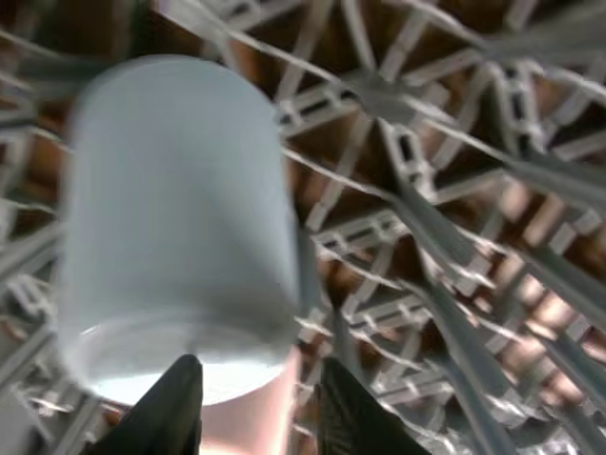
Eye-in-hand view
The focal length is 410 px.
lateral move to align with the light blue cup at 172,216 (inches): left: 0.9
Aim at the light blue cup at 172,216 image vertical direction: up
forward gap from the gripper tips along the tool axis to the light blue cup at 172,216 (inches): 1.0
